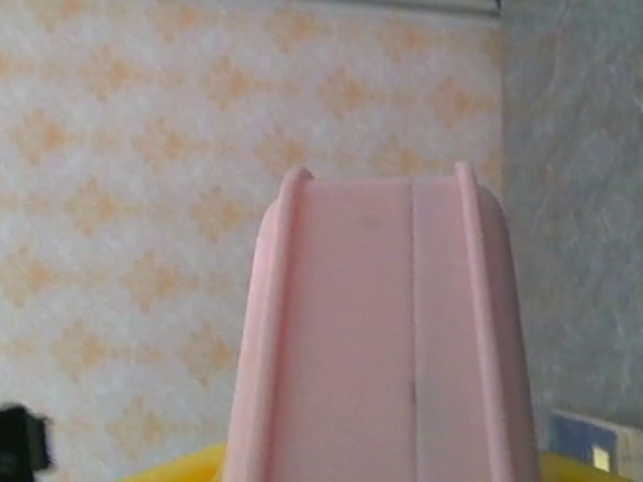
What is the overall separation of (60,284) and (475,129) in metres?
0.47

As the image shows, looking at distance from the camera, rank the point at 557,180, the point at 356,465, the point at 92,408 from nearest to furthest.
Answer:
the point at 356,465, the point at 557,180, the point at 92,408

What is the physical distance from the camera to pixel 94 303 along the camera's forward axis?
772mm

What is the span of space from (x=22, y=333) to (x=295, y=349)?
29.50 inches

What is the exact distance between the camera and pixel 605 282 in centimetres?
48.7

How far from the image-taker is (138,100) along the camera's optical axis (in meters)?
0.80

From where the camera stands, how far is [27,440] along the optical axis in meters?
0.30

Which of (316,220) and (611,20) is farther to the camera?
(611,20)

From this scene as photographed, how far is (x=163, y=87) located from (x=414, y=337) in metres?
0.77

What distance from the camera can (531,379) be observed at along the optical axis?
2.031ft

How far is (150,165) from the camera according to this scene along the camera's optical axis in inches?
31.16

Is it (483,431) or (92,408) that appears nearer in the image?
(483,431)

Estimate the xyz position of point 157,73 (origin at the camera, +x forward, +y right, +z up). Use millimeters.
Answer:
(802, -171, 178)

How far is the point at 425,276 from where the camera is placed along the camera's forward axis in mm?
80

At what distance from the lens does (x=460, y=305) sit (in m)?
0.08

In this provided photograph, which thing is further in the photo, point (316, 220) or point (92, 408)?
point (92, 408)

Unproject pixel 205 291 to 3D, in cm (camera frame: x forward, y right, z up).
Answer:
(78.2, -11.6, -5.1)

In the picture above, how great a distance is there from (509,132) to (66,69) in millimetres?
461

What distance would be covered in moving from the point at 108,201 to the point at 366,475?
753 mm

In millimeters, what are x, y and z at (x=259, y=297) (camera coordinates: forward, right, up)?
(81, -6, -6)

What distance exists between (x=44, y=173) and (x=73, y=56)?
126 millimetres

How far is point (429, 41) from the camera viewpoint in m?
0.83

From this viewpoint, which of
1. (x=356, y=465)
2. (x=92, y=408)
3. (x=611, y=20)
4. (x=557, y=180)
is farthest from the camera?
(x=92, y=408)
